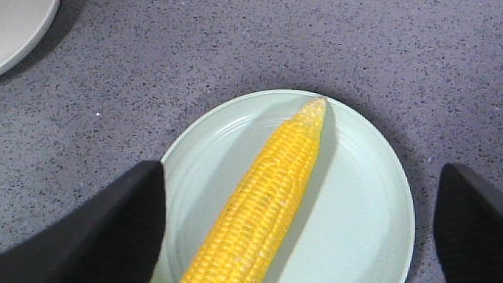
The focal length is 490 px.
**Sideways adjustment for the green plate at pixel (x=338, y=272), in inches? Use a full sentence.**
The left/right displacement of the green plate at pixel (x=338, y=272) relative to the tool tip is 1.0in to the right.

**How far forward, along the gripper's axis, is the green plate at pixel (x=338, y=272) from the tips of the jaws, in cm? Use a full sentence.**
Moving straight along its axis, the tool tip reaches the level of the green plate at pixel (x=338, y=272) after 16.9cm.

